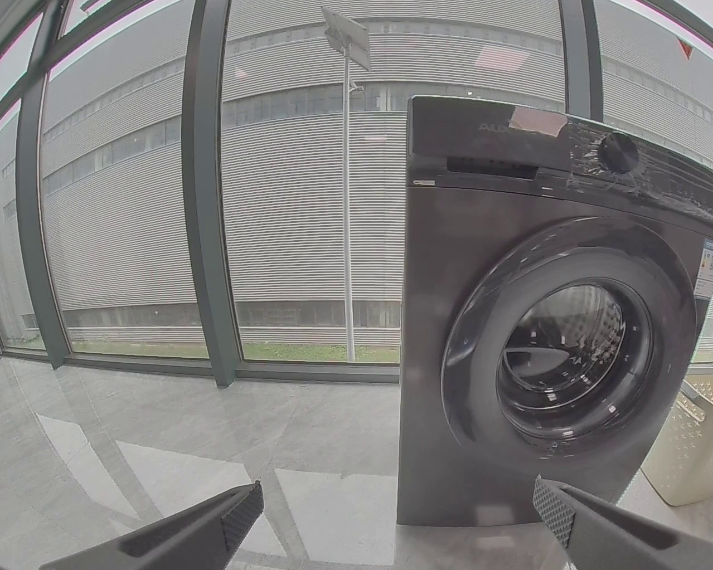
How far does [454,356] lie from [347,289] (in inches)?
32.66

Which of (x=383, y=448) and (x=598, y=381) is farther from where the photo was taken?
(x=383, y=448)

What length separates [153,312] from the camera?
1.35 metres

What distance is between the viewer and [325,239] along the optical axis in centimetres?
116.4

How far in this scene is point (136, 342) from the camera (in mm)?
1415

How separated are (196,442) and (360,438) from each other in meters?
0.57

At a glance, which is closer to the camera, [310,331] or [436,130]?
[436,130]

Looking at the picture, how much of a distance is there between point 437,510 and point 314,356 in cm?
89.3

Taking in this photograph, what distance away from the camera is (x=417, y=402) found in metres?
0.43

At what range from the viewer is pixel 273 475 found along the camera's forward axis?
0.70 metres

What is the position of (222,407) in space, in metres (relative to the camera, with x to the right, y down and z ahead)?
(-0.549, 0.467, 1.047)

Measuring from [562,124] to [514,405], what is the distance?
0.46 meters

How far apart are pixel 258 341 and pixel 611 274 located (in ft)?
4.30

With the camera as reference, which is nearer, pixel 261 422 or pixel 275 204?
pixel 261 422

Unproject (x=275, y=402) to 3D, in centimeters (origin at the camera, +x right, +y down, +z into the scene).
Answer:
(-33.1, 45.6, 107.5)

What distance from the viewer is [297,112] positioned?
3.517 feet

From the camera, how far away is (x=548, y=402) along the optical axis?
17.97 inches

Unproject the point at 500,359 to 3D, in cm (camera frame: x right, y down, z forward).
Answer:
(22.0, 11.0, 39.8)

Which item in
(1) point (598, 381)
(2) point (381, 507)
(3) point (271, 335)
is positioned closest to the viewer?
(1) point (598, 381)

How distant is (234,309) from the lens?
1.28 m

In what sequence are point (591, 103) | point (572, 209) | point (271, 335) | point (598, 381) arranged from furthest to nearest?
1. point (271, 335)
2. point (591, 103)
3. point (598, 381)
4. point (572, 209)

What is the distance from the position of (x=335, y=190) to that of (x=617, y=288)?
98.0cm

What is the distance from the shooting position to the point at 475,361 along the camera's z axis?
0.40 m
